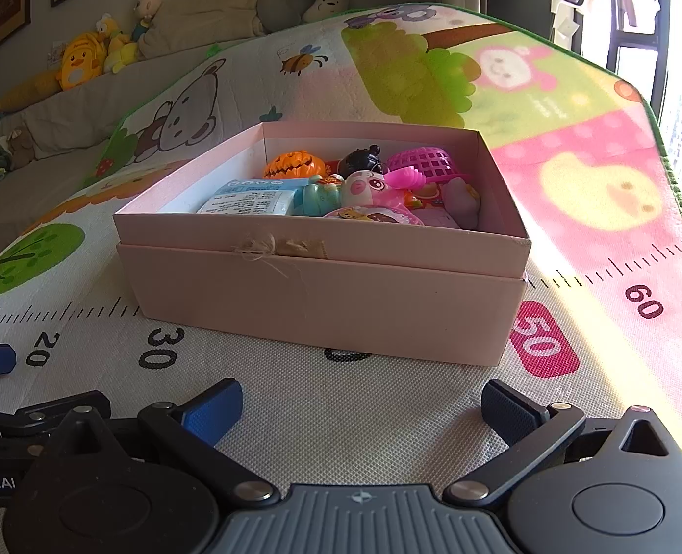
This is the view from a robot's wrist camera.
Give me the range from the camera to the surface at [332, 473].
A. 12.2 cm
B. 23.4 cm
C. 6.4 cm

A.

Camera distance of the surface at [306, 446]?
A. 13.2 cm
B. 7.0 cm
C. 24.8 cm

A.

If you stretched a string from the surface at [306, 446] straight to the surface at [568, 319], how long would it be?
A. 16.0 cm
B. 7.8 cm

A.

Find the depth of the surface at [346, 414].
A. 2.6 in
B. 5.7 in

B.

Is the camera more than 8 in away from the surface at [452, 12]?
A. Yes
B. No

A.

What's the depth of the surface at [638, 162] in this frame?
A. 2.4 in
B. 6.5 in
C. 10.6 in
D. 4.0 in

C.

